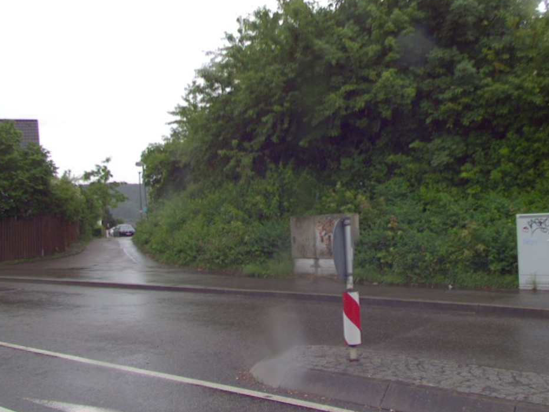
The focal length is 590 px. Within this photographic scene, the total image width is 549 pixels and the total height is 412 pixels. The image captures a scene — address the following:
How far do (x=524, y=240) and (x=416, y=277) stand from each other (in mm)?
2424

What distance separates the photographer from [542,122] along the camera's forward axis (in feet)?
53.7

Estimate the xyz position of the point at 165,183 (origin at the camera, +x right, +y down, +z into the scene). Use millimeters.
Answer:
(-5888, -1194, 31551)

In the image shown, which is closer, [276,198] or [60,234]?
[276,198]

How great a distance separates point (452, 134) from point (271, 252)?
5.77 metres

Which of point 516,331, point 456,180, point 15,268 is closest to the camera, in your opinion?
point 516,331

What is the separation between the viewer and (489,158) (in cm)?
1560

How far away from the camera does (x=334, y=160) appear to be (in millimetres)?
17942

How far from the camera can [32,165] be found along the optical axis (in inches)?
893

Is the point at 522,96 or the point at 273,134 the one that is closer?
the point at 522,96

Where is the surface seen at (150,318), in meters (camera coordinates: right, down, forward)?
(-2.06, 1.82, 9.69)

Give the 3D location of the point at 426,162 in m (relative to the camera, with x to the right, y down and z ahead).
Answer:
(4.16, -1.15, 16.28)

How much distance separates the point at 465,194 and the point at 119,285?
9117 millimetres

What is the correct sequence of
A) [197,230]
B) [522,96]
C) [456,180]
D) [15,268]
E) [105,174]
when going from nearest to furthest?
[522,96], [456,180], [197,230], [15,268], [105,174]

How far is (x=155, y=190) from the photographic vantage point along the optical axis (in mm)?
33590

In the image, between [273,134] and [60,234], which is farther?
[60,234]

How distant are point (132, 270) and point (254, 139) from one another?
574 cm

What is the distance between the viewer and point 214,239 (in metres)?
18.2

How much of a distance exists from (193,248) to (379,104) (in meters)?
7.04

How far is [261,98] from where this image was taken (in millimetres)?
17873

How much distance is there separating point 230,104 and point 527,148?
9776mm

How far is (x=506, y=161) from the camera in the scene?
15.3 metres

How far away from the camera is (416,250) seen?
13.6 metres
